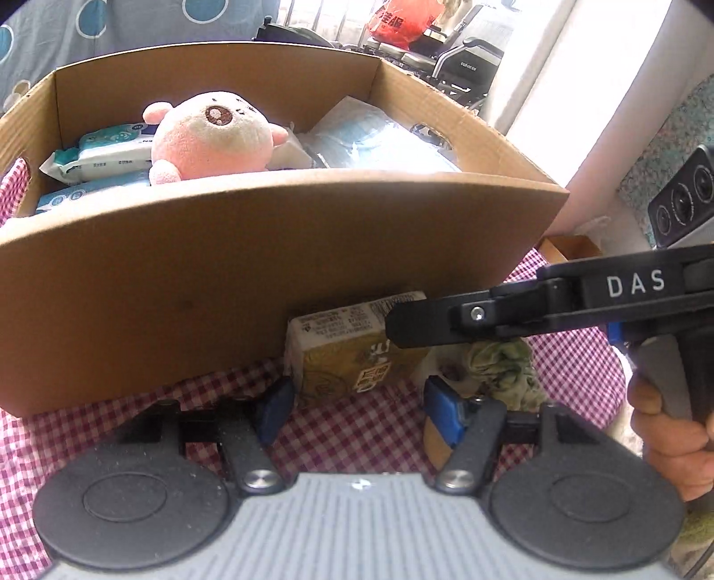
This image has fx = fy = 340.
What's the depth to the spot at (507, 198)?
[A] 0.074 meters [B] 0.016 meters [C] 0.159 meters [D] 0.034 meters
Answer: C
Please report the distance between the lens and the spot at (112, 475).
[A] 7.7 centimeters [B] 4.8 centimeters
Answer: B
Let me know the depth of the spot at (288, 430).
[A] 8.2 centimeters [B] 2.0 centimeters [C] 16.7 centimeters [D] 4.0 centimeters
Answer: C
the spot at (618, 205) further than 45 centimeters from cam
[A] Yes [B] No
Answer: A
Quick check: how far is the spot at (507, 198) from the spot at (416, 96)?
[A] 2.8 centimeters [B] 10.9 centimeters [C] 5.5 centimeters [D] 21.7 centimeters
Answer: D
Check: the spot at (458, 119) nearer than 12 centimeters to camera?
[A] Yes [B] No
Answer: B
